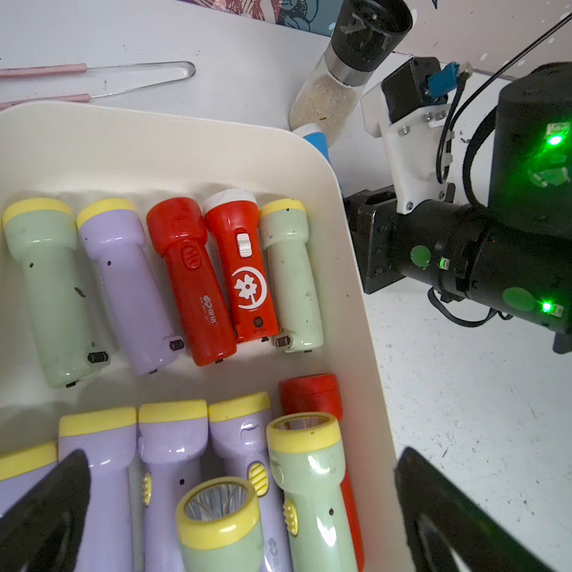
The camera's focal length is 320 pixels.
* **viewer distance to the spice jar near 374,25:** 258 millimeters
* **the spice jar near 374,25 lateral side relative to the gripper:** Right
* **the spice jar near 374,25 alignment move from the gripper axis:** Right: 108 millimeters and up: 143 millimeters
